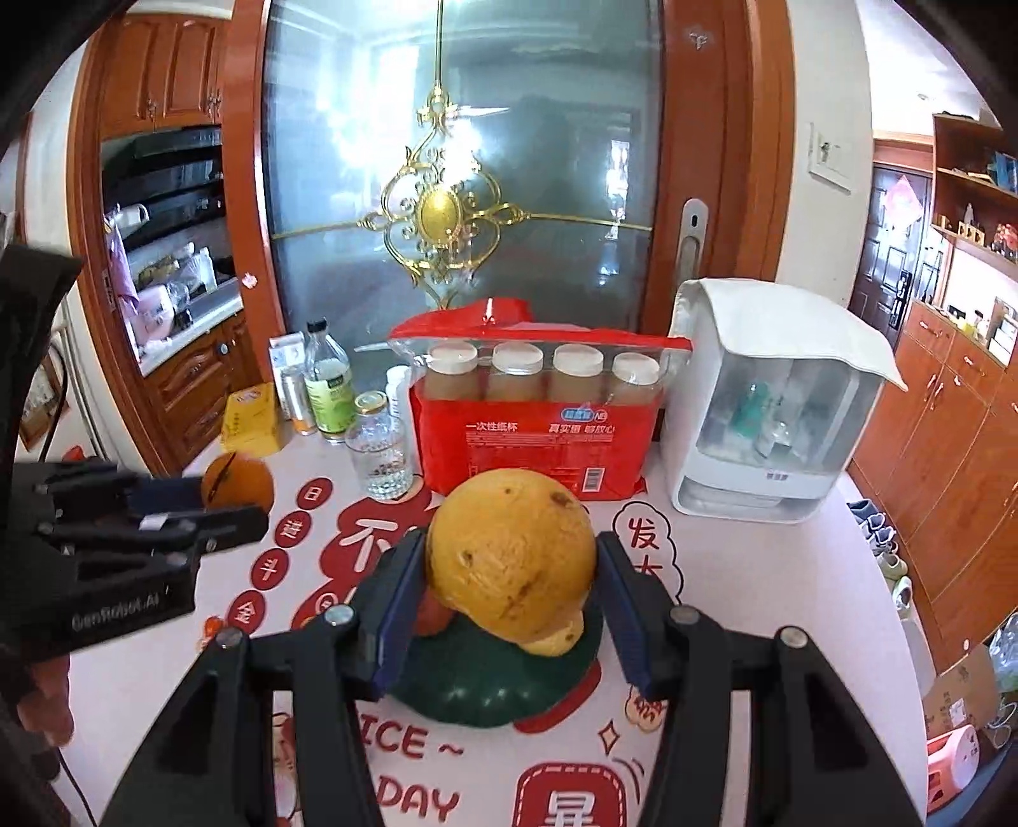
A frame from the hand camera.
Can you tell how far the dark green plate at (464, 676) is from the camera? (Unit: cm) Looks like 30.7 centimeters.
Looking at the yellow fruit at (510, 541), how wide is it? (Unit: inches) Close to 1.9 inches.
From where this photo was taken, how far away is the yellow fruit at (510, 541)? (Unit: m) Looks like 0.095 meters.
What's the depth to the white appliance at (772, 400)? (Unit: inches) Its depth is about 14.5 inches.
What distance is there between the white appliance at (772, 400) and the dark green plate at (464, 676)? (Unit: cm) About 43.3 centimeters.
